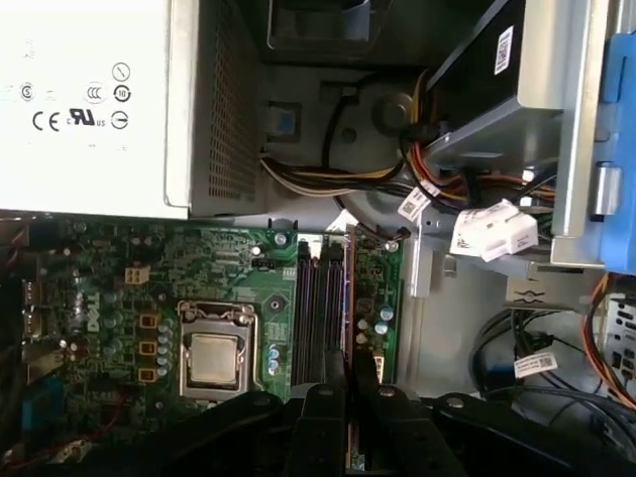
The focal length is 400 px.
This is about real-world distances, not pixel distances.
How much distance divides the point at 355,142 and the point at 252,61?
0.089 metres

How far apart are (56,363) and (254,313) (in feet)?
0.459

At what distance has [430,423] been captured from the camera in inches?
3.79

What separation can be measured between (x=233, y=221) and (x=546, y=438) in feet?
0.702

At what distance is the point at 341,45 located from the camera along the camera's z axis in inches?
4.58

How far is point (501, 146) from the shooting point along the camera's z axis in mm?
173

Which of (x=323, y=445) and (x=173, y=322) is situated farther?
(x=173, y=322)

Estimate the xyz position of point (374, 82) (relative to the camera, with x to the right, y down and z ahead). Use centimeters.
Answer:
(3.7, -10.2, 26.1)

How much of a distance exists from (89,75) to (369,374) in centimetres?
12.7

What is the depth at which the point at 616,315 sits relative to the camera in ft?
0.879

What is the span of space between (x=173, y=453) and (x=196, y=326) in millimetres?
187

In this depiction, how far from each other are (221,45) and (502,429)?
14.4 cm

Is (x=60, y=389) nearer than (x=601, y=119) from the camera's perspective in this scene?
No

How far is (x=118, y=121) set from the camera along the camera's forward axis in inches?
4.50

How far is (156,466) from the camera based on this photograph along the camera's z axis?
0.076 m

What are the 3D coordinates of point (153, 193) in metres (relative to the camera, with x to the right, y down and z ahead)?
(-0.048, -0.013, 0.116)

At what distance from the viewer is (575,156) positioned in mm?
107

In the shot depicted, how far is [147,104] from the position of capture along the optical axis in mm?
114

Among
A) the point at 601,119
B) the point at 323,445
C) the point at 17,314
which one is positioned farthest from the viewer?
the point at 17,314

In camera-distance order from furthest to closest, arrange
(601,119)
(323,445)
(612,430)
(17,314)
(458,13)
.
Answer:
(612,430)
(17,314)
(458,13)
(601,119)
(323,445)

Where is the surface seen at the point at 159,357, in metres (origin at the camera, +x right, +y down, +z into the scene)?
(-0.105, 0.079, 0.260)

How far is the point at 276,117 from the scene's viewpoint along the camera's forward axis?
0.263 m
